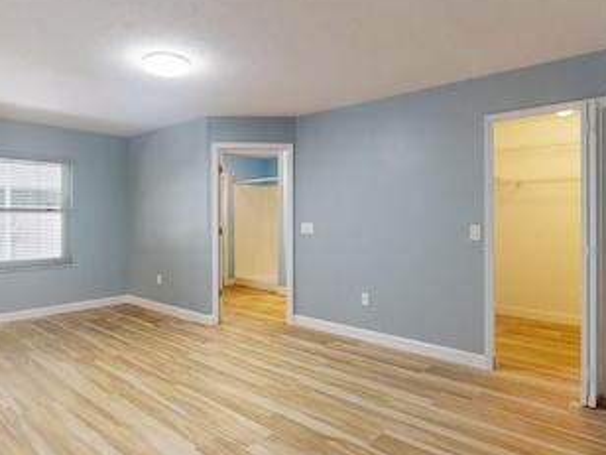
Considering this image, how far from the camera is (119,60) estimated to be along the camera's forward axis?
295 cm

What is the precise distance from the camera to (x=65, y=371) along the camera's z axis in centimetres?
329

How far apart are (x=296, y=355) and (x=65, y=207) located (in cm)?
362

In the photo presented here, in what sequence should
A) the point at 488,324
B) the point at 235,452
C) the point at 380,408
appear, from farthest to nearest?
1. the point at 488,324
2. the point at 380,408
3. the point at 235,452

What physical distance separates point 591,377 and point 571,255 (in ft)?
8.38

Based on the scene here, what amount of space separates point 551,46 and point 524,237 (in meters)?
2.91

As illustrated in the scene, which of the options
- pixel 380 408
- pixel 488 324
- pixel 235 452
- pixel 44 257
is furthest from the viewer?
pixel 44 257

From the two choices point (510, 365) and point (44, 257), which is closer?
point (510, 365)

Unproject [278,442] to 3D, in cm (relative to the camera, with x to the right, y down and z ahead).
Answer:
(-16, 118, 239)

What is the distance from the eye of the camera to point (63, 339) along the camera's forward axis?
410 cm

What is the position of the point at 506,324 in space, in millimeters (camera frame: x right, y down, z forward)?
(2223, 1061, 5028)

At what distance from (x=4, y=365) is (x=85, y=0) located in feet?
9.75

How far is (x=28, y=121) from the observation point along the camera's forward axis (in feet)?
15.7

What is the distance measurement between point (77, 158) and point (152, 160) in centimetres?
97

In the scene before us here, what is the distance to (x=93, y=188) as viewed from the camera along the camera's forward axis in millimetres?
5530

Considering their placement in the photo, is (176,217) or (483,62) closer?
(483,62)

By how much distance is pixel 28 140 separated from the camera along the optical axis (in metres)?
4.86

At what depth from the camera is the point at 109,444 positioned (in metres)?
2.29

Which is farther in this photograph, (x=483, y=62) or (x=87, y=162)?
(x=87, y=162)

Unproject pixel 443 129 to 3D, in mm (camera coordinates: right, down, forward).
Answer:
(1174, -854, 3764)

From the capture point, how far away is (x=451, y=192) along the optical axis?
3733 millimetres

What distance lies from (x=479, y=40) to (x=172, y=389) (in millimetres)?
3148

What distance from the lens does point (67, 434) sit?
2.37 metres
